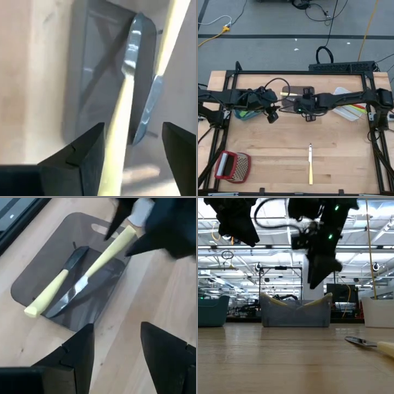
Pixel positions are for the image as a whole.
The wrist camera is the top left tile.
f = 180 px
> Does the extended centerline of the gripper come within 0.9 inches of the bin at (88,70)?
No.
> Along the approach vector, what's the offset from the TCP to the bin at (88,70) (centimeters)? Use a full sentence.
Measured along the approach axis, the fingertips are short of the bin at (88,70) by 10.0 centimeters.
